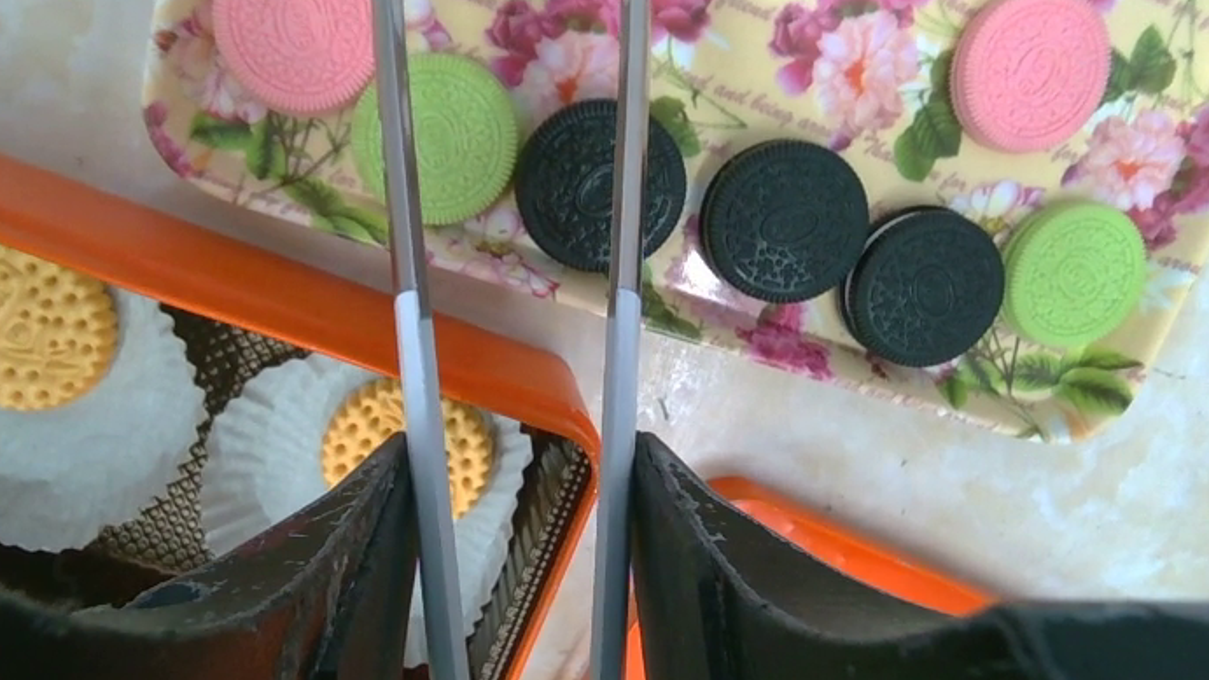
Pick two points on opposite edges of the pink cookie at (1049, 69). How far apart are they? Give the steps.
True size ≈ 4.5 cm
Opposite edges: (952, 69), (1108, 69)
Size in the image = 1108 - 952 = 156 px
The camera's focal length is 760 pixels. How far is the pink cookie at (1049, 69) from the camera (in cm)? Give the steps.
Depth = focal length × true size / size in the image = 760 × 4.5 / 156 = 21.9 cm
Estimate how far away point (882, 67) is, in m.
0.211
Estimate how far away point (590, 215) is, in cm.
20.4
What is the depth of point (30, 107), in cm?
20.0
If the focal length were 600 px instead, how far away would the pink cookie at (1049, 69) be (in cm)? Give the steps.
Depth = focal length × true size / size in the image = 600 × 4.5 / 156 = 17.3 cm
